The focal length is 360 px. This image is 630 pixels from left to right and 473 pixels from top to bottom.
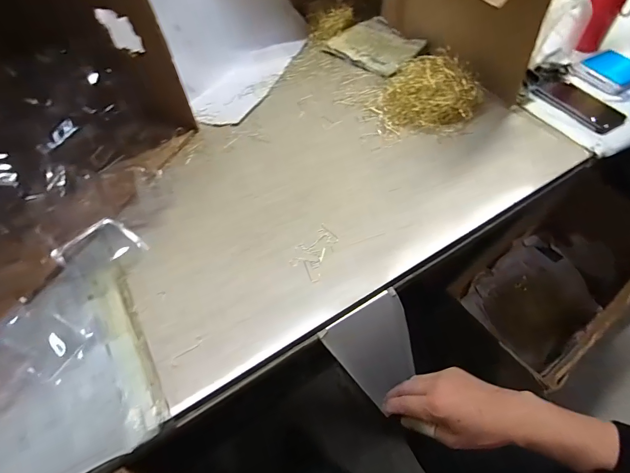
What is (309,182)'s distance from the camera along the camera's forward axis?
1.965ft

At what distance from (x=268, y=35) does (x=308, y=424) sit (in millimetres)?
948

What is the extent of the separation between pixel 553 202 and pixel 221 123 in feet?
3.406

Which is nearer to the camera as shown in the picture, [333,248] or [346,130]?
[333,248]

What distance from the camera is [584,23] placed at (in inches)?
27.96

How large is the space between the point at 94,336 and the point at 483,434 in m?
0.460

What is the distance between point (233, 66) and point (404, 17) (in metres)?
0.412

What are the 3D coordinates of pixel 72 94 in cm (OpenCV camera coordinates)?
(-39.3, -23.1, 62.8)

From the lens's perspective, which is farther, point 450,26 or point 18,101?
point 450,26

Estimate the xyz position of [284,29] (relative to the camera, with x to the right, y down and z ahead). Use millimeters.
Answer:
(-70, -502, 891)

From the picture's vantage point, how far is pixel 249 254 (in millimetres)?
528

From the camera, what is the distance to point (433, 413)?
34.8cm

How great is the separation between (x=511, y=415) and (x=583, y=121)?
1.894 feet

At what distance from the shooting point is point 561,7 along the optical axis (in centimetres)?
63.3

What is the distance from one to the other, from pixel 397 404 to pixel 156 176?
490 mm

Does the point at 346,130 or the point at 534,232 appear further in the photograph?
the point at 534,232

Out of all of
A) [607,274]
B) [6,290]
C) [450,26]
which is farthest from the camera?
[607,274]

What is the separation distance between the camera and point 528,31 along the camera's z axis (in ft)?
1.850

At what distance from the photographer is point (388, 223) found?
529 millimetres

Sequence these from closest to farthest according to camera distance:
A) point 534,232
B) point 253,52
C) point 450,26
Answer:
point 450,26 < point 253,52 < point 534,232

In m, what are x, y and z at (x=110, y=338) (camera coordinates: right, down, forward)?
(-0.251, 0.126, 0.469)

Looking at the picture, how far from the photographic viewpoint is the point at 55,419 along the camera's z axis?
0.420 meters

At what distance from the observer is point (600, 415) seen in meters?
1.081
